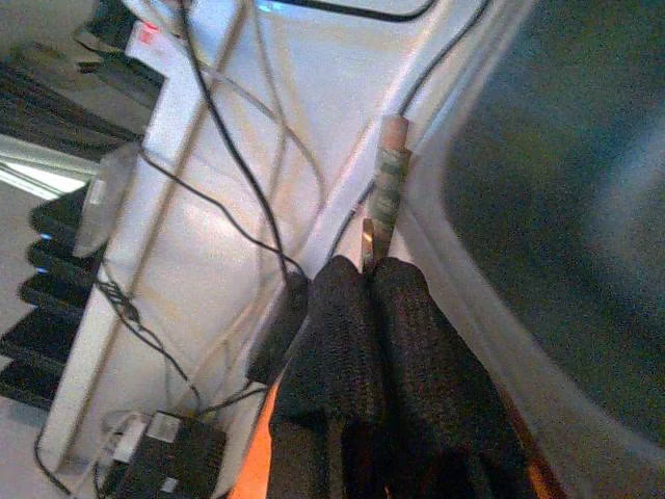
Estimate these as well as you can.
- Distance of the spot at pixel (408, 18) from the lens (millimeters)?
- 343 mm
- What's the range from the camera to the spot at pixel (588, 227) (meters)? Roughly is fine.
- 0.35 m
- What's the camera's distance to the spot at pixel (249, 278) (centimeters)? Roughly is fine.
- 53 cm
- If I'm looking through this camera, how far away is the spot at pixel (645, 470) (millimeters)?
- 111 mm
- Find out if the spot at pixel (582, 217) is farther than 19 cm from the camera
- Yes
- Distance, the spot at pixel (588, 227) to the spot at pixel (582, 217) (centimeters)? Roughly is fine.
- 1 cm
